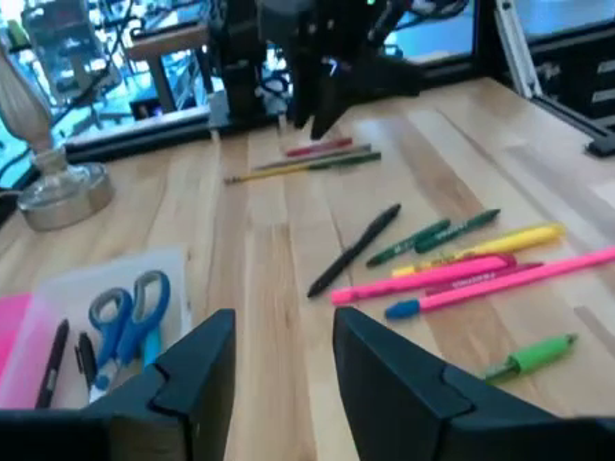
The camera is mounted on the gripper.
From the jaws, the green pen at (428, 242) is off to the right as seen in the photo.
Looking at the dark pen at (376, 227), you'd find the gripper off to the left in this shot.
